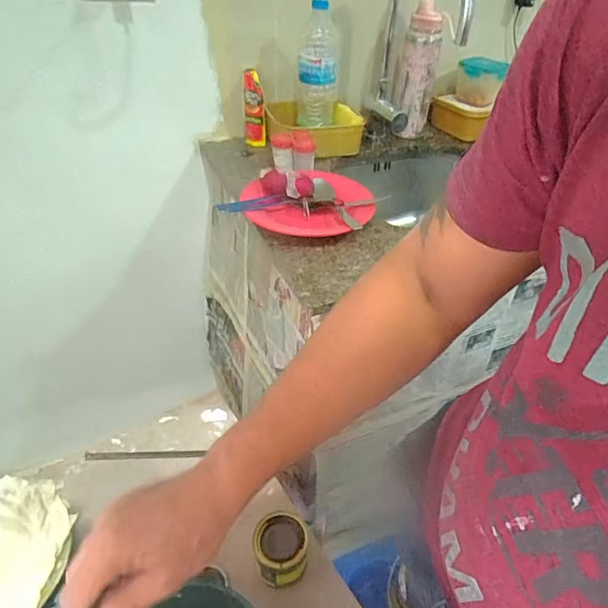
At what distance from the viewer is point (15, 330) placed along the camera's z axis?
1.132m

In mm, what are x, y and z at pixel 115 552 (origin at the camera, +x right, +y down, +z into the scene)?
(-133, 177, 326)

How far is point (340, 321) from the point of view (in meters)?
0.361

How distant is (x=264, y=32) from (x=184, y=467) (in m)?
1.001

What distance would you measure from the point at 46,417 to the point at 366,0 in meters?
1.266

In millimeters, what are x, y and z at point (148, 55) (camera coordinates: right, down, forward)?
(-297, -478, 906)

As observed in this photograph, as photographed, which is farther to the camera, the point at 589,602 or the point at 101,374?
the point at 101,374

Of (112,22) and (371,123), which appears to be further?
(371,123)

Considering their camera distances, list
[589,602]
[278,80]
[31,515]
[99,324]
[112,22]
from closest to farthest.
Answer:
[589,602]
[31,515]
[112,22]
[278,80]
[99,324]

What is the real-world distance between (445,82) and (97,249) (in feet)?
3.153

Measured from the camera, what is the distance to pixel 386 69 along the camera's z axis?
0.993 meters

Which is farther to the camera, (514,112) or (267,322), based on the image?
(267,322)

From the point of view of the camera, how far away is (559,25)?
0.204m

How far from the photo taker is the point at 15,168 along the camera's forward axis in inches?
37.42

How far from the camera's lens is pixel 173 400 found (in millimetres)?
1376

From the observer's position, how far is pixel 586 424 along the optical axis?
8.65 inches

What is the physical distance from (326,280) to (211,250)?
565mm

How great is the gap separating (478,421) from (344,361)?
114 millimetres

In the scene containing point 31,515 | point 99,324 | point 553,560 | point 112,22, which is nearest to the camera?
point 553,560

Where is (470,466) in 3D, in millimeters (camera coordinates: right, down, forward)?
(121, 118, 318)

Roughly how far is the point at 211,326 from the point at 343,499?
1.897 ft

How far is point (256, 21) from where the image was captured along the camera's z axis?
1.070 m

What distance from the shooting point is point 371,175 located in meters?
1.056
